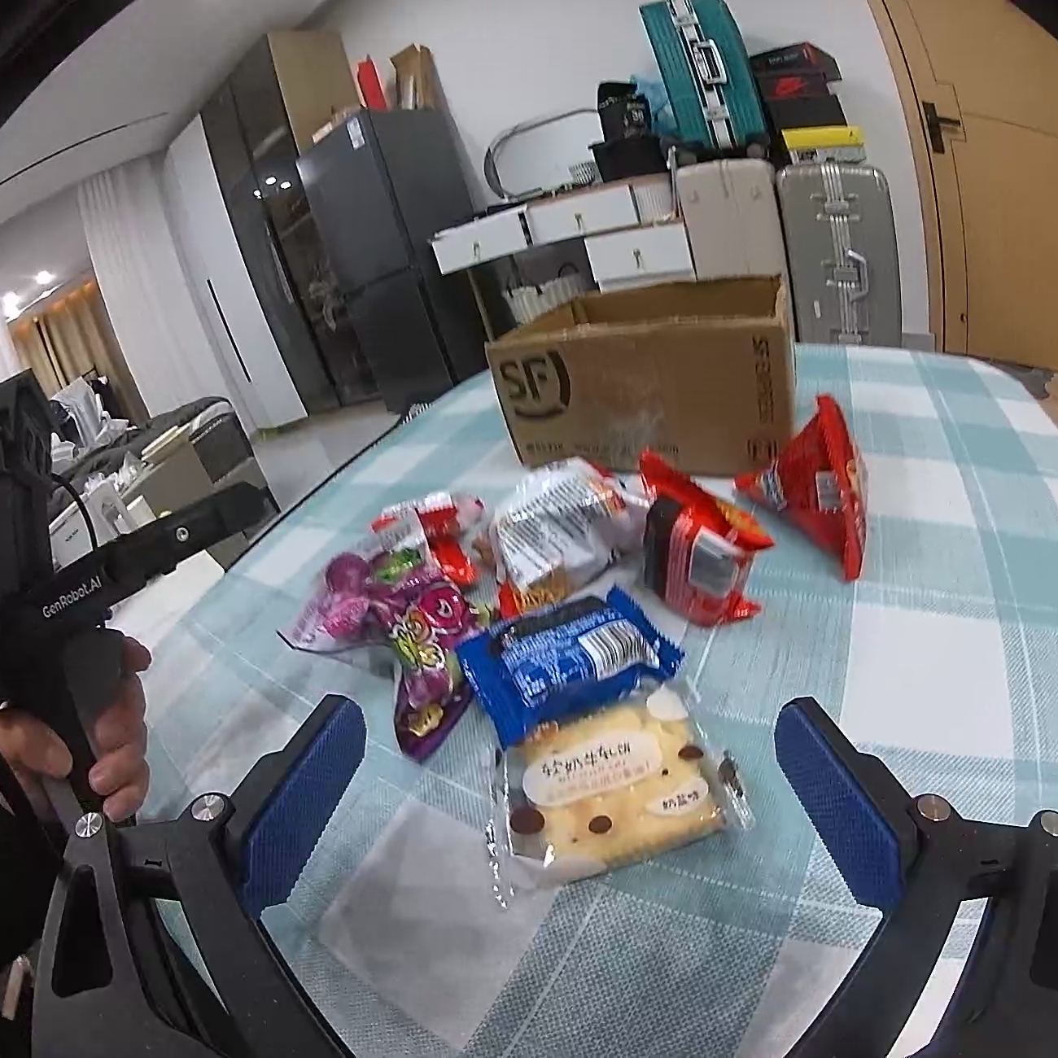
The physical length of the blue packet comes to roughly 7.5 cm.
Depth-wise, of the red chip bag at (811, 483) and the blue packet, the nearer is the blue packet.
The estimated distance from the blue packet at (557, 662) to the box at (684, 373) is 19.8 cm.
